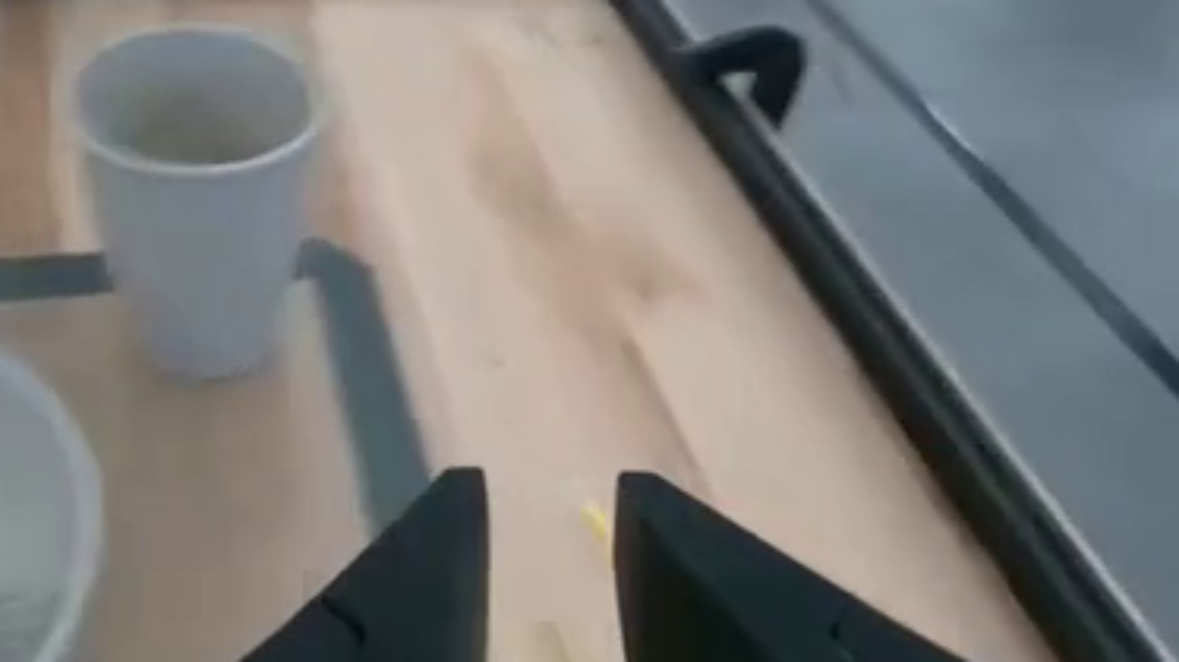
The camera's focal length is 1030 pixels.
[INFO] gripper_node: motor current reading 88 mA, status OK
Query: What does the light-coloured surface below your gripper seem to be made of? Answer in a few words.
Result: Light-coloured wood
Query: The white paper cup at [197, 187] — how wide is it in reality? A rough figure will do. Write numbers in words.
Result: Sixty-seven millimetres
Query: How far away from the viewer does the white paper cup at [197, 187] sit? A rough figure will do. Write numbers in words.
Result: Three hundred four millimetres
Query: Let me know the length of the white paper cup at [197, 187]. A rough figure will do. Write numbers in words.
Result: One hundred twenty-four millimetres
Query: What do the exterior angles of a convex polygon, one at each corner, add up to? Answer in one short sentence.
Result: They add up to 360 degrees.
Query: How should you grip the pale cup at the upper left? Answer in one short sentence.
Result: Close your jaws gently around its sides so you don't crush or tip it.
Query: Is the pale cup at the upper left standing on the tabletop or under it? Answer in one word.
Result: On
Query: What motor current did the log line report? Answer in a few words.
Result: 88 mA
